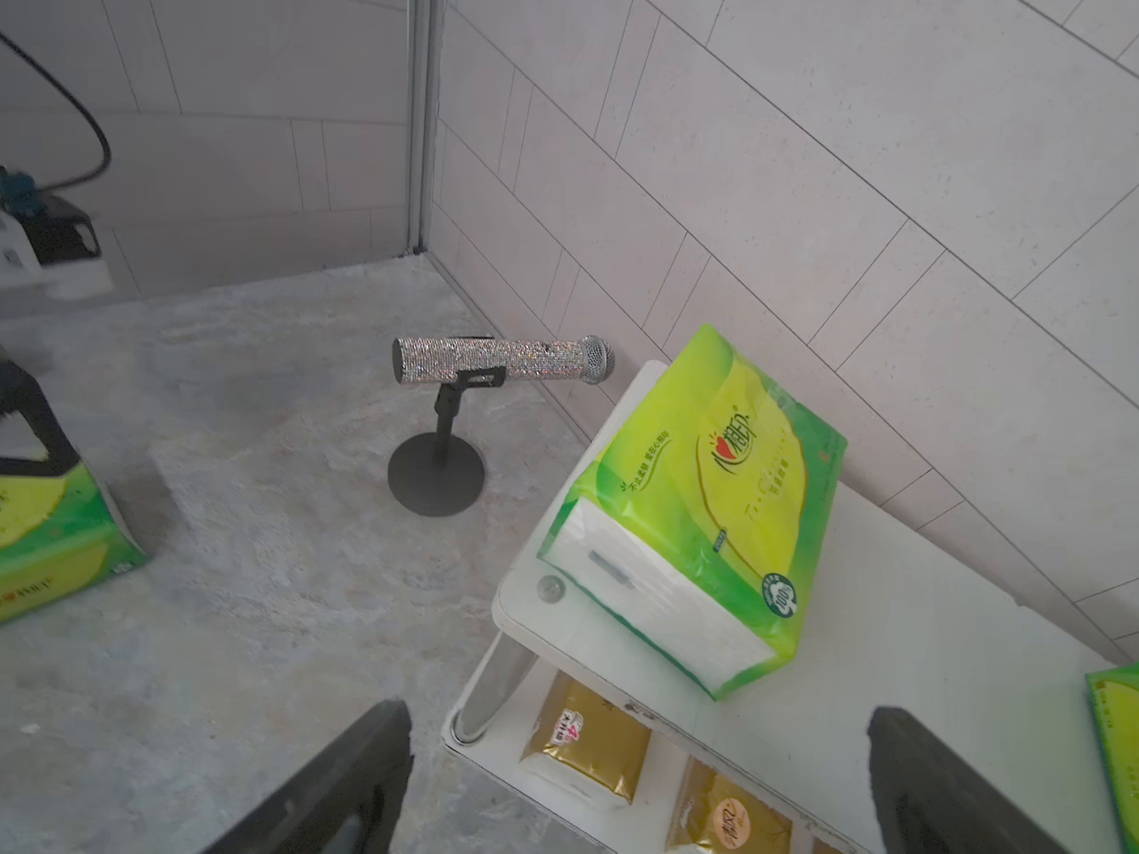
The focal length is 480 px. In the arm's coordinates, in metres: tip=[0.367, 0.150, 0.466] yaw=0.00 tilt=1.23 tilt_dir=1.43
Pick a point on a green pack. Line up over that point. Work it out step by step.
Green pack: pixel (688, 529)
Going straight down, the gripper lands: below the image
Error right in the image ≈ 0.032 m
Error up in the image ≈ 0.072 m
Image right, in the arm's axes = (cos(yaw), sin(yaw)) = (cos(0.00), sin(0.00)) = (1.000, 0.000)
Image up, in the arm's axes = (-sin(yaw), cos(yaw)) = (0.000, 1.000)
Move = error right × image right + error up × image up = 0.032 × (1.000, 0.000) + 0.072 × (0.000, 1.000) = (0.032, 0.072) m
Target = tip + move = (0.367, 0.150) + (0.032, 0.072) = (0.399, 0.222) m
Length of the move = √(0.032² + 0.072²) = 0.079 m
Lined up to begin with (within 0.02 m)? 0.079 ≥ 0.02, so no
